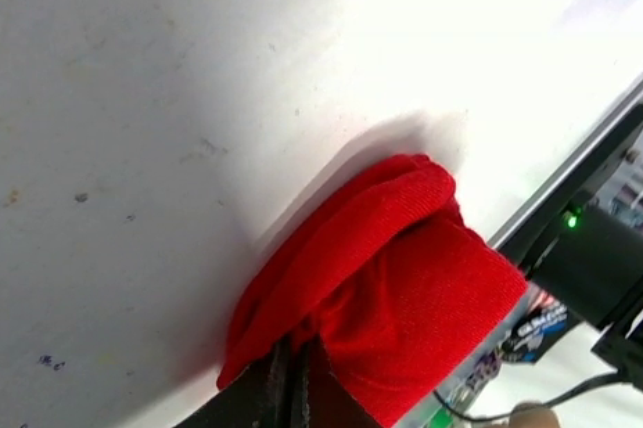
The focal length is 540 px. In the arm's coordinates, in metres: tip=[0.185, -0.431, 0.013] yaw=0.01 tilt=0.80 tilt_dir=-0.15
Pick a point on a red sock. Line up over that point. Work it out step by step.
Red sock: pixel (376, 283)
Where the gripper would land: (280, 328)
Gap right in the image ≈ 0.020 m
Gap up in the image ≈ 0.020 m
Image right, in the arm's axes = (cos(yaw), sin(yaw)) = (cos(0.01), sin(0.01)) = (1.000, 0.010)
Image up, in the arm's axes = (-sin(yaw), cos(yaw)) = (-0.010, 1.000)
Move = gap right × image right + gap up × image up = 0.020 × (1.000, 0.010) + 0.020 × (-0.010, 1.000) = (0.020, 0.020) m
Goal = tip + move = (0.185, -0.431) + (0.020, 0.020) = (0.205, -0.411) m
Length of the move = √(0.020² + 0.020²) = 0.028 m
Lined up before moving (within 0.02 m)? 0.028 ≥ 0.02, so no
